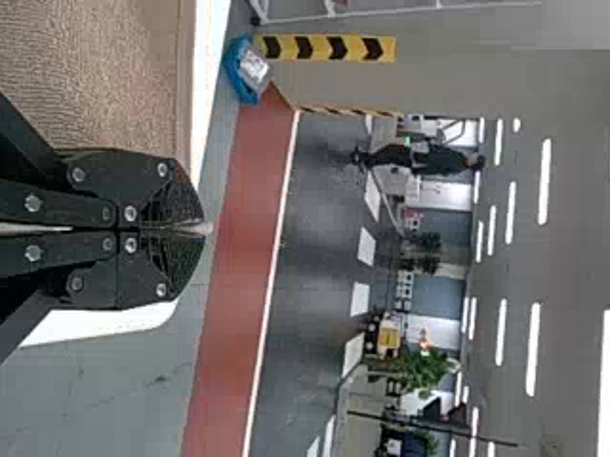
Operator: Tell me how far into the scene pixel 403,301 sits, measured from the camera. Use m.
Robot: Around 13.83 m.
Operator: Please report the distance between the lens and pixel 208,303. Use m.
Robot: Around 2.26 m.
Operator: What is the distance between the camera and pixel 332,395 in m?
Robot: Around 5.64 m.
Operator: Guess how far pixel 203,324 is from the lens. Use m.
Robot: Around 2.23 m.
